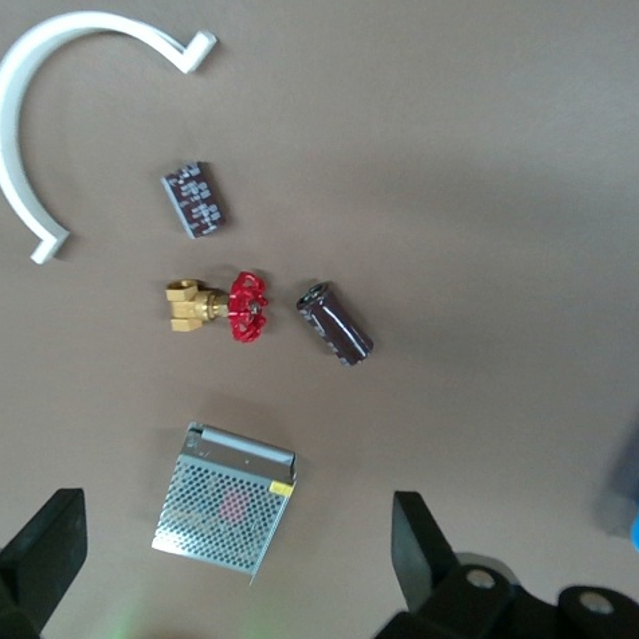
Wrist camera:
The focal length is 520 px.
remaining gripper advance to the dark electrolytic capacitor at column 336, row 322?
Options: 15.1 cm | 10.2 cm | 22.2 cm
22.2 cm
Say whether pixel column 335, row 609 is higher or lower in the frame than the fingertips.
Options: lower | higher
lower
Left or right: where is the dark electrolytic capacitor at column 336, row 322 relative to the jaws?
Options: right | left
right
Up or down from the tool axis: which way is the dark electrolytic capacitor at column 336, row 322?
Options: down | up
up
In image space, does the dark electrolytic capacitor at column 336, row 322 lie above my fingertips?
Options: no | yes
yes
